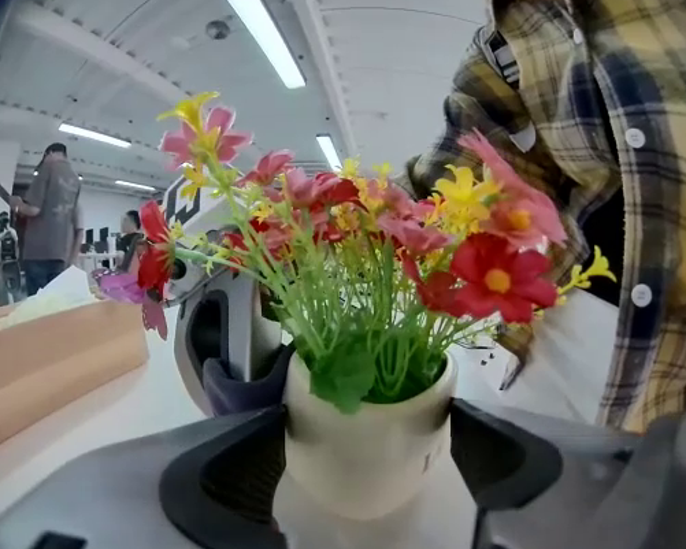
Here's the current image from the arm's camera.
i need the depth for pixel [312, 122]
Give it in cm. About 290.1 centimetres.
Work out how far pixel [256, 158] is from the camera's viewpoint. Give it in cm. About 396.9 centimetres.
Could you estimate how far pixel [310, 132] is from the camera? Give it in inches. About 125.7 inches.
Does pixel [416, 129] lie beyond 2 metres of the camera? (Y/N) Y.
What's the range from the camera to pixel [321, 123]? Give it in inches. About 115.4 inches.
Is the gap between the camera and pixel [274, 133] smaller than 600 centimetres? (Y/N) Y.
